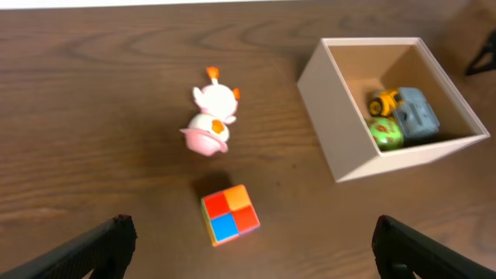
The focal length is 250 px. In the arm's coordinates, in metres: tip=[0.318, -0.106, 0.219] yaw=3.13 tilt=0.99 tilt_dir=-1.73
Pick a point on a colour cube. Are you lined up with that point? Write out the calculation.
Colour cube: at (231, 219)
Spot straight below the gripper: (206, 264)
Offset right in the image ≈ 0.021 m
Offset up in the image ≈ 0.041 m
Image right, in the arm's axes = (cos(yaw), sin(yaw)) = (cos(3.13), sin(3.13)) = (-1.000, 0.012)
Image up, in the arm's axes = (-sin(yaw), cos(yaw)) = (-0.012, -1.000)
Move = offset right × image right + offset up × image up = 0.021 × (-1.000, 0.012) + 0.041 × (-0.012, -1.000) = (-0.021, -0.041) m
New position = tip + move = (0.318, -0.106) + (-0.021, -0.041) = (0.297, -0.147) m
Distance to move = √((-0.021)² + (-0.041)²) = 0.046 m
Lined up (within 0.02 m)? 0.046 ≥ 0.02, so no
